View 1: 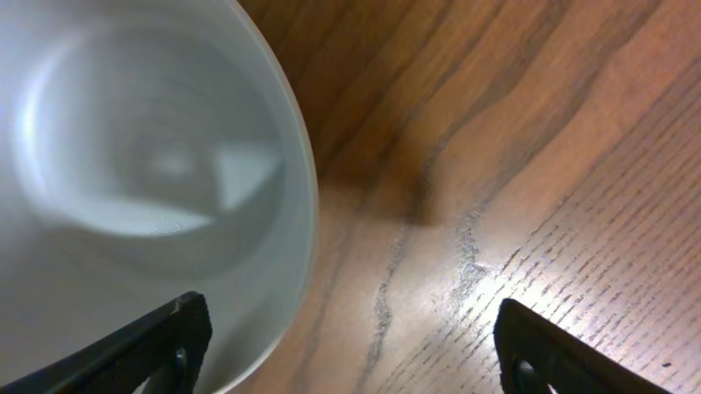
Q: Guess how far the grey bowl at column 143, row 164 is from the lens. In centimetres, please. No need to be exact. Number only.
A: 12
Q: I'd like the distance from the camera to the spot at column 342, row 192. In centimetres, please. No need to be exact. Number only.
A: 12
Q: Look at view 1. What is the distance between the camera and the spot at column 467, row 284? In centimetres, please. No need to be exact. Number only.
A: 13
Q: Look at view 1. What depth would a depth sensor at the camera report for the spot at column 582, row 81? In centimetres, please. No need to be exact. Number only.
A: 11
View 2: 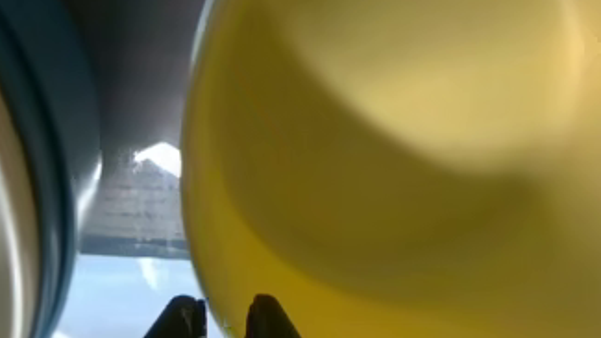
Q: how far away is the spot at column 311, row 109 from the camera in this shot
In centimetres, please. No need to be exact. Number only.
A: 15
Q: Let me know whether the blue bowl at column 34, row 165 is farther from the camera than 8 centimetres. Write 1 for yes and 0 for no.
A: 1
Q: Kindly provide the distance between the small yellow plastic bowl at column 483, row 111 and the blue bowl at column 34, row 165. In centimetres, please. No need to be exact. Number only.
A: 11
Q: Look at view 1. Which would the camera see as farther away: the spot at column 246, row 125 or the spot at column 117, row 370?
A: spot at column 246, row 125
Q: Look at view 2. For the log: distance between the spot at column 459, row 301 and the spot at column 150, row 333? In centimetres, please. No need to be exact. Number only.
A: 9
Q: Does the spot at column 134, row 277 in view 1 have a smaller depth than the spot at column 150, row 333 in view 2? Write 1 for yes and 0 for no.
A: 0
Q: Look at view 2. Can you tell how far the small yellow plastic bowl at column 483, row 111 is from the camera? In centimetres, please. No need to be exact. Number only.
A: 16
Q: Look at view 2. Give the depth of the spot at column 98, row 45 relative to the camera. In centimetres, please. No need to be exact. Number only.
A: 18
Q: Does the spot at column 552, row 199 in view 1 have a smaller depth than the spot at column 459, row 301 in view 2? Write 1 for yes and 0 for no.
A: 1
